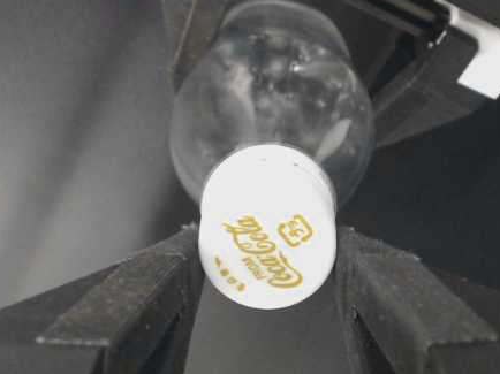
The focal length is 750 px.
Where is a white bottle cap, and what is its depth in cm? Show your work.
Position in the image: (267, 205)
Edge pixels: (267, 144), (267, 308)
Size in the image = 308 - 144 = 164 px
Real size ≈ 3.6 cm
Depth = focal length · real size / size in the image = 750 · 3.6 / 164 = 16.5 cm
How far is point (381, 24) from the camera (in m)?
0.33
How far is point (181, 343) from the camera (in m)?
0.14
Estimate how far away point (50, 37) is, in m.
0.34
